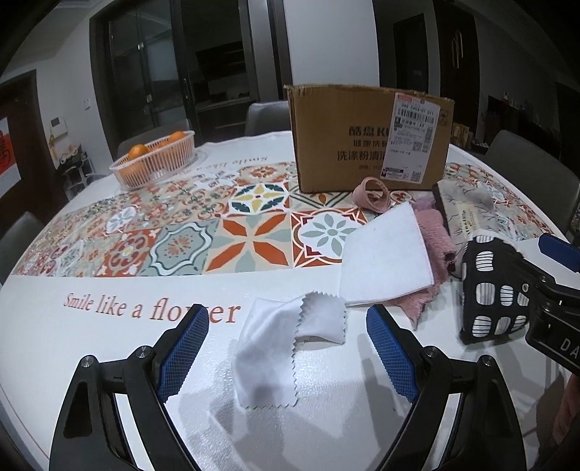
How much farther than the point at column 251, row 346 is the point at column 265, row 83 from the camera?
Behind the point at column 251, row 346, at a greater camera distance, sits the point at column 265, row 83, by 114.0 cm.
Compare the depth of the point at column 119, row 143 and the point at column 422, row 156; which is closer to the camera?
Of the point at column 119, row 143 and the point at column 422, row 156, the shallower in depth is the point at column 422, row 156.
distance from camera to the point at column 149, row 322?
From the lens, the point at column 149, row 322 is about 16.9 cm away.
